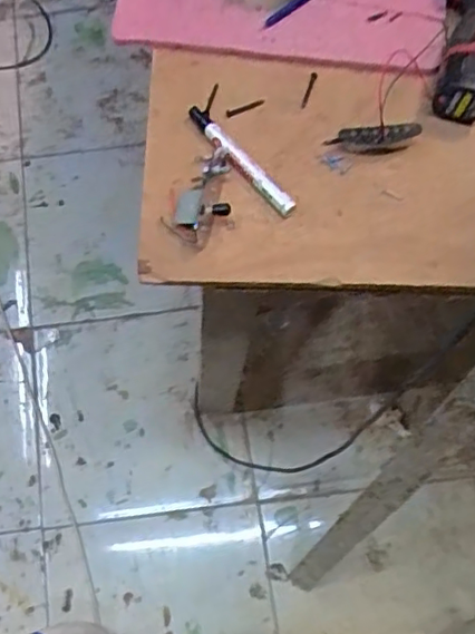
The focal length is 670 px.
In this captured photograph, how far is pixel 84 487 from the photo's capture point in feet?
3.990

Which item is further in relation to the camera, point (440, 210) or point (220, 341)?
point (220, 341)

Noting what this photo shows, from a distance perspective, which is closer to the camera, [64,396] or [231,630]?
[231,630]

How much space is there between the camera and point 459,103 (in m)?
0.655

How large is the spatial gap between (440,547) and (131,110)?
1074mm

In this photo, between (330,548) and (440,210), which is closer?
(440,210)

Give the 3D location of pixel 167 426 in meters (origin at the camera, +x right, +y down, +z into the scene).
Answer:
(-0.133, 0.209, 1.269)

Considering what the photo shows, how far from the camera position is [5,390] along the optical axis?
1270 millimetres

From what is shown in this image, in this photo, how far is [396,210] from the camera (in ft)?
2.091

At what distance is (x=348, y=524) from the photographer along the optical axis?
92.3cm

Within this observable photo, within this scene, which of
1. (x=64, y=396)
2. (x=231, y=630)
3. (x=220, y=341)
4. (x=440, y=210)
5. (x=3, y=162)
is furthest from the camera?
(x=3, y=162)

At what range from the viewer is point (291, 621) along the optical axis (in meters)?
1.150

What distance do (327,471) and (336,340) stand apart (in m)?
0.255

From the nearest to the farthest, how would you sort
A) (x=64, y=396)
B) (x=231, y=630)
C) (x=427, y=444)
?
(x=427, y=444), (x=231, y=630), (x=64, y=396)

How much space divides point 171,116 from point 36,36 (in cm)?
107.7

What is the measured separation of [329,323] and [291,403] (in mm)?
173

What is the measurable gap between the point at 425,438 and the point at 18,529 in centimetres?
79.4

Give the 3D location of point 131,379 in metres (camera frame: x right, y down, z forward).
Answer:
(-0.208, 0.123, 1.298)

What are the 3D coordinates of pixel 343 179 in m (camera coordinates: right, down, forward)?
(0.098, -0.127, 0.651)

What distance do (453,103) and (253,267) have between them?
24.3 cm

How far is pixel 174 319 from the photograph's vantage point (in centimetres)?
133.9

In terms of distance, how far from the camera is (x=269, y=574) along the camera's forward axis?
1.168 meters

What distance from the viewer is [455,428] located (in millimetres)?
695
